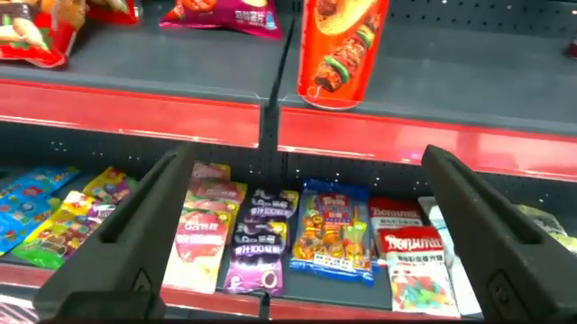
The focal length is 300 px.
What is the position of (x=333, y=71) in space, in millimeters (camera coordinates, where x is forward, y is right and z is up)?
(237, 38, 76)

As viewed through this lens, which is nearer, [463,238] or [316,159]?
[463,238]

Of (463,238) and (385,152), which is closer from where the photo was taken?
(463,238)

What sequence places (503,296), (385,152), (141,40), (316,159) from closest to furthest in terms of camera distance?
1. (503,296)
2. (385,152)
3. (141,40)
4. (316,159)

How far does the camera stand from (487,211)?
0.295 ft

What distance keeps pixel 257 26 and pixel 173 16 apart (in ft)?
0.37

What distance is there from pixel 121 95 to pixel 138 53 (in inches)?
3.51

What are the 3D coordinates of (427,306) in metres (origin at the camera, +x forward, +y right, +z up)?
(0.541, 0.262, -0.260)

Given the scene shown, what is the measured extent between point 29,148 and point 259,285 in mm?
691

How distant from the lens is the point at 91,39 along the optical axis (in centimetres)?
35.4

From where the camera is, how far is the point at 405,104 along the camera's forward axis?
26.9 cm

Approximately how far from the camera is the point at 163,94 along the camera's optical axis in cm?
26.6

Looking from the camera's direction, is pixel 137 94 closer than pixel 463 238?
No

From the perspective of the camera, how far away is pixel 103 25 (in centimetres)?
39.2

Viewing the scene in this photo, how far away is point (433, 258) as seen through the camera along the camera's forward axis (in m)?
0.57

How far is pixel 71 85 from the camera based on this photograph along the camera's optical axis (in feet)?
0.89

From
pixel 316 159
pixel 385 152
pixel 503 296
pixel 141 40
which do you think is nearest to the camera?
pixel 503 296

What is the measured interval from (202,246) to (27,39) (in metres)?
0.40

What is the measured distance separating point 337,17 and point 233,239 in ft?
1.60

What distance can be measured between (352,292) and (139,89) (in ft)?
1.59

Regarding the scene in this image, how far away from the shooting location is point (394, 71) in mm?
331

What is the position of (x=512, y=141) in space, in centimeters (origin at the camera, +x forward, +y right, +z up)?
(25.5, 19.8, 2.1)

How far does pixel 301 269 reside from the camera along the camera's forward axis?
55.5 cm
